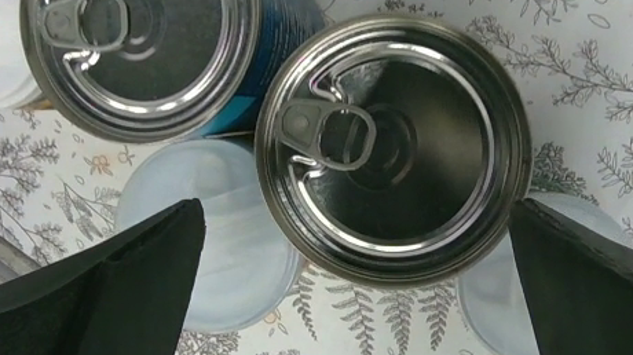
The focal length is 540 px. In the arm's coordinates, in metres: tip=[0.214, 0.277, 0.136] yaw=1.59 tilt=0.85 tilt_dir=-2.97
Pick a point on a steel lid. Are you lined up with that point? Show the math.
Steel lid: pixel (392, 146)
Going straight down, the gripper lands at: (369, 199)
Error right in the image: about 0.007 m
Error up in the image: about 0.017 m
Image right, in the arm's axes = (cos(yaw), sin(yaw)) = (cos(1.59), sin(1.59)) = (-0.019, 1.000)
Image up, in the arm's axes = (-sin(yaw), cos(yaw)) = (-1.000, -0.019)
Move = error right * image right + error up * image up = 0.007 * (-0.019, 1.000) + 0.017 * (-1.000, -0.019) = (-0.017, 0.007) m
New position = tip + move = (0.214, 0.277) + (-0.017, 0.007) = (0.197, 0.284) m
Distance to move = sqrt((-0.017)^2 + 0.007^2) = 0.018 m
Lined up (within 0.02 m)? 0.018 < 0.02, so yes
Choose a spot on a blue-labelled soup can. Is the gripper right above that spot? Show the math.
Blue-labelled soup can: pixel (160, 26)
Going straight down, the gripper lands at: (369, 199)
Error right in the image: about -0.071 m
Error up in the image: about 0.056 m
Image right, in the arm's axes = (cos(yaw), sin(yaw)) = (cos(1.59), sin(1.59)) = (-0.019, 1.000)
Image up, in the arm's axes = (-sin(yaw), cos(yaw)) = (-1.000, -0.019)
Move = error right * image right + error up * image up = -0.071 * (-0.019, 1.000) + 0.056 * (-1.000, -0.019) = (-0.055, -0.072) m
New position = tip + move = (0.214, 0.277) + (-0.055, -0.072) = (0.159, 0.205) m
Distance to move = sqrt((-0.055)^2 + (-0.072)^2) = 0.091 m
Lined up (within 0.02 m)? 0.091 >= 0.02, so no
